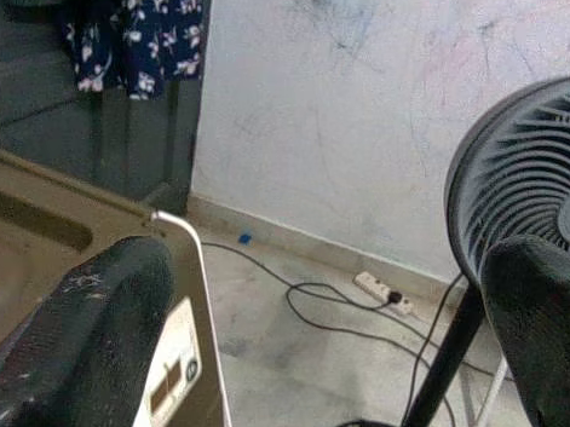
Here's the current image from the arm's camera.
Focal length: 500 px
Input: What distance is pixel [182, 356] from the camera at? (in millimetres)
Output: about 256 mm
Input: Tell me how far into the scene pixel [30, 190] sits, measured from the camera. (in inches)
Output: about 10.3 in
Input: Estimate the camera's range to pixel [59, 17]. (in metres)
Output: about 0.758 m
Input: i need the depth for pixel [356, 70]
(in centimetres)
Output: about 119.2 cm
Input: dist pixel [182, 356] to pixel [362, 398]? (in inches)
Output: about 33.8 in
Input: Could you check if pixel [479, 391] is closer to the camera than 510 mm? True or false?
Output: false
